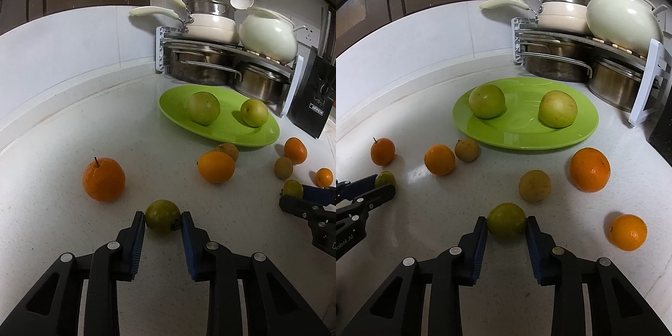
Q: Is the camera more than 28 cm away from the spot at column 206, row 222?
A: no
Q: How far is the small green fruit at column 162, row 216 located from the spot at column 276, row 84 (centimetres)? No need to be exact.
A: The real-world distance between the small green fruit at column 162, row 216 and the spot at column 276, row 84 is approximately 43 cm.
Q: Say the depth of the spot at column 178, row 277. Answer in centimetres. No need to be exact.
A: The range from the camera to the spot at column 178, row 277 is 10 cm.
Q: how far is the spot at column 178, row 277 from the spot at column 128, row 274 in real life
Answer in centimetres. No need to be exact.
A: Straight-line distance, the spot at column 128, row 274 to the spot at column 178, row 277: 6 cm.
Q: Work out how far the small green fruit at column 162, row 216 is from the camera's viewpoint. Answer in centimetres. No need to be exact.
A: The small green fruit at column 162, row 216 lies at roughly 11 cm from the camera.
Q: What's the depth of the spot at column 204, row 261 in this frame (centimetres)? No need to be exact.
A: The camera is separated from the spot at column 204, row 261 by 7 cm.
